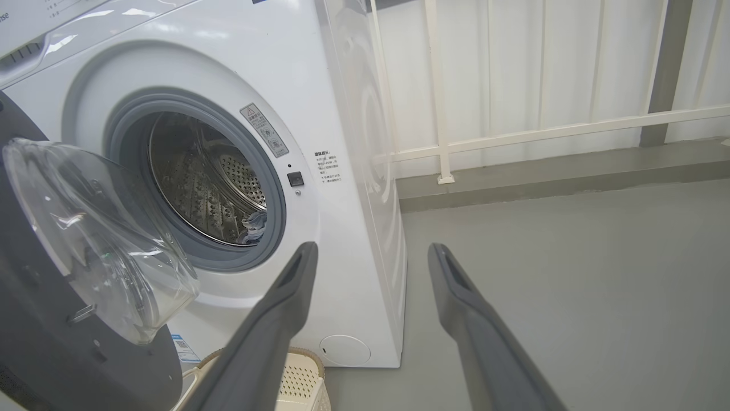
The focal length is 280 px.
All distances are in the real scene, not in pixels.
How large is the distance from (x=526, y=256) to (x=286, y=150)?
2.589 ft

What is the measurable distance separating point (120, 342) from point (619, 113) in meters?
1.594

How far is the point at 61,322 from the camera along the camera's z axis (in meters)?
0.194

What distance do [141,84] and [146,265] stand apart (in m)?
0.283

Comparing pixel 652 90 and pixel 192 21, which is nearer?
pixel 192 21

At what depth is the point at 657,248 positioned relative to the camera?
0.748 metres

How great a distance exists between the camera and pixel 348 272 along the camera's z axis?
19.13 inches

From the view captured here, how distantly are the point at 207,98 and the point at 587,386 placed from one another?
2.599ft

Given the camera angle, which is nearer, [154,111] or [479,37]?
[154,111]

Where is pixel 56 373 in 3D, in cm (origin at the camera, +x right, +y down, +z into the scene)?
(-22.3, 10.5, 18.7)

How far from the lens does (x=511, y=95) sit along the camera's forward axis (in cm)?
113.0

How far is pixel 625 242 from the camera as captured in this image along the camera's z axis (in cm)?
80.5

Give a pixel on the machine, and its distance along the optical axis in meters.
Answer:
[342, 199], 0.418 meters

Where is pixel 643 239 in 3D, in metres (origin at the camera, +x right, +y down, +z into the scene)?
(0.825, 0.032, 0.794)

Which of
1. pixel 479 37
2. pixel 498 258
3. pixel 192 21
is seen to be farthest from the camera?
pixel 479 37

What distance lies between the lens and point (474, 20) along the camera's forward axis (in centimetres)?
103.7

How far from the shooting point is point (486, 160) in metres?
1.332

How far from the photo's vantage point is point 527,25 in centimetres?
100.9

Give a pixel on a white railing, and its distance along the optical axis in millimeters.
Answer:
[513,136], 1180 millimeters
